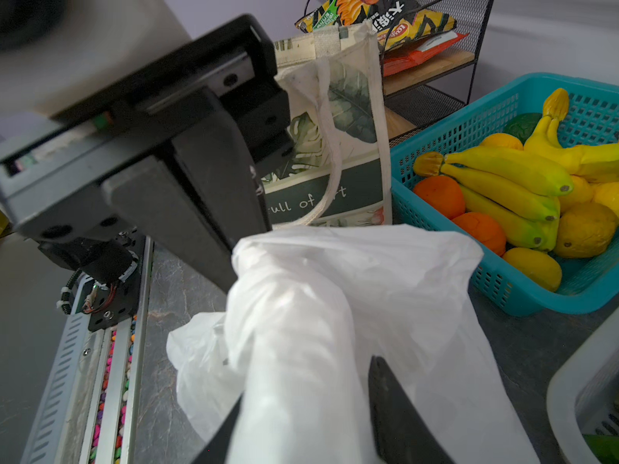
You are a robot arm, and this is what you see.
3D dist the black-and-yellow chip bag seen at (421, 22) to the spot at pixel (361, 104) (cm) = 24
the spot at pixel (143, 107) distance to camera (cm) = 9
farther item, the canvas tote seen at (352, 101) vs the spot at pixel (588, 85) = spot at pixel (588, 85)
